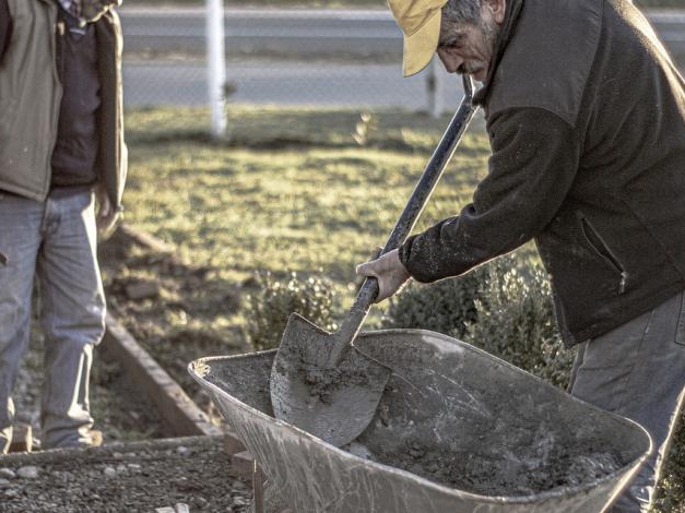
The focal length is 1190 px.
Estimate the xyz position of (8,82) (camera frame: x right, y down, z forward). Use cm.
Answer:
(-124, -65, 445)

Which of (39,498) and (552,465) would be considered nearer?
(552,465)

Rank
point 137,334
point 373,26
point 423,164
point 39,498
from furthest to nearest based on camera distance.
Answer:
1. point 373,26
2. point 423,164
3. point 137,334
4. point 39,498

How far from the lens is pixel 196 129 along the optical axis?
12.0 metres

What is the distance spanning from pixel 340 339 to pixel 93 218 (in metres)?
1.76

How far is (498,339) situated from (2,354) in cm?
187

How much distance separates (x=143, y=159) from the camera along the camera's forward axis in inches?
413

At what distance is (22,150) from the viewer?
446 cm

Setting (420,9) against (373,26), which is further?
(373,26)

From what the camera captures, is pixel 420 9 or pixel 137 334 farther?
pixel 137 334

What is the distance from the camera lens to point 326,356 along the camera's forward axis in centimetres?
346

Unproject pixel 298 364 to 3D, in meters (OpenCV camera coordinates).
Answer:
(-0.13, 0.32, 3.49)

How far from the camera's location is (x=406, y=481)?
2486mm

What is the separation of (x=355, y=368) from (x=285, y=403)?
23 cm

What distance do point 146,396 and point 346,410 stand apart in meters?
2.42

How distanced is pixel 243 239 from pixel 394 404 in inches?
182

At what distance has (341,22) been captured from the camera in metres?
21.3

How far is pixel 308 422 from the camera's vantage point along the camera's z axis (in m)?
3.46

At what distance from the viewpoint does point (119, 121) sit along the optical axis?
15.5 ft

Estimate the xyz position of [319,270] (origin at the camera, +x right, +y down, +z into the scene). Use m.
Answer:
(-0.12, 0.07, 6.36)

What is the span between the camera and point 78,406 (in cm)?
481

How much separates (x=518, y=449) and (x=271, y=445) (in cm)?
77

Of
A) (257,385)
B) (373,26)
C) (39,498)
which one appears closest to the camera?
(257,385)
